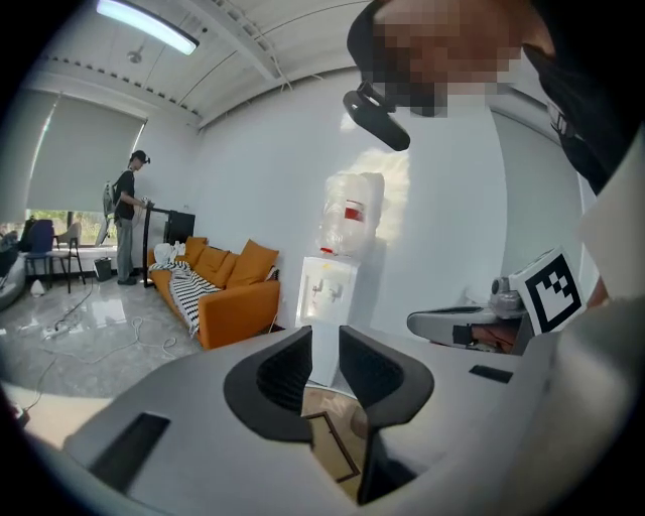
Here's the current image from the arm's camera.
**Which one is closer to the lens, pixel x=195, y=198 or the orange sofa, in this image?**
The orange sofa is closer.

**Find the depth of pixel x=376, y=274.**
The depth is 1020 millimetres.

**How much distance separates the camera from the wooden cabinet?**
I can't see the wooden cabinet here.

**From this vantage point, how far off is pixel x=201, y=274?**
Around 1285 millimetres.

